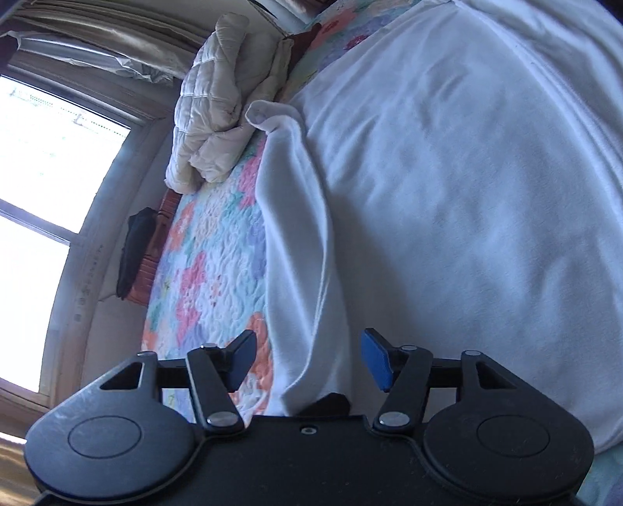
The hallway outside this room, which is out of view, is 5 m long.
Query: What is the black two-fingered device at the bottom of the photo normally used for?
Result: gripping and picking up objects
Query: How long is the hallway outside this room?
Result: The hallway is 5 m long.
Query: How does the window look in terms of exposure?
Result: The window is overexposed, with the view outside almost completely washed out to white.
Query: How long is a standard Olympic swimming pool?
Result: A standard Olympic swimming pool is 50 metres long.
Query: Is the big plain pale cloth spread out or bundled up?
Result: mostly spread out
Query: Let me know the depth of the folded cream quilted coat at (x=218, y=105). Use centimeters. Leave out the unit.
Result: 45.0
